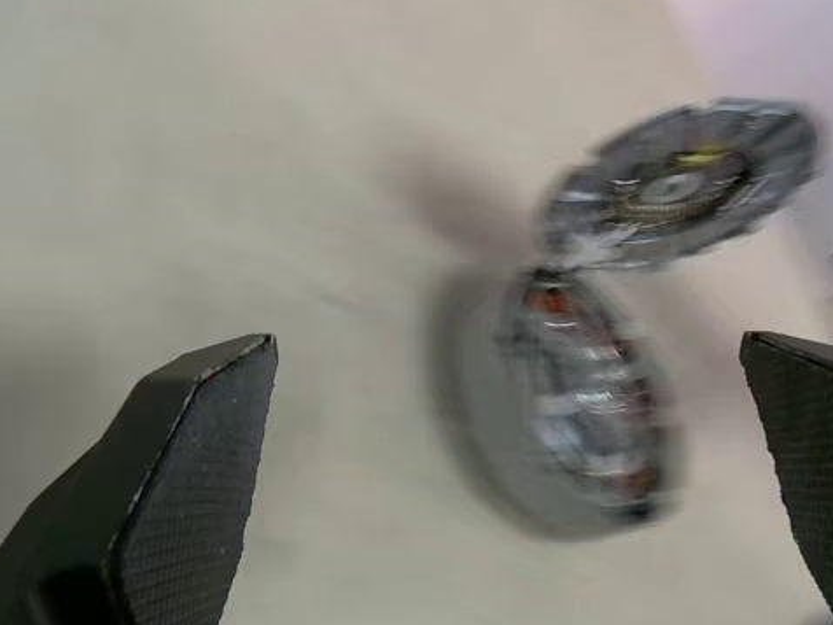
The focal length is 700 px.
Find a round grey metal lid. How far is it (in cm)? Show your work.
Pixel: (686, 181)
Edges: (541, 242), (815, 126)
Size in pixels = √((815 − 541)² + (242 − 126)²) = 298 px
Real size ≈ 8.9 cm
Depth = focal length × real size / size in pixels = 700 × 8.9 / 298 = 20.9 cm
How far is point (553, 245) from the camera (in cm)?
23.5
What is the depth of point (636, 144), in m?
0.209
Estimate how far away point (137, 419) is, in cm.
7.0
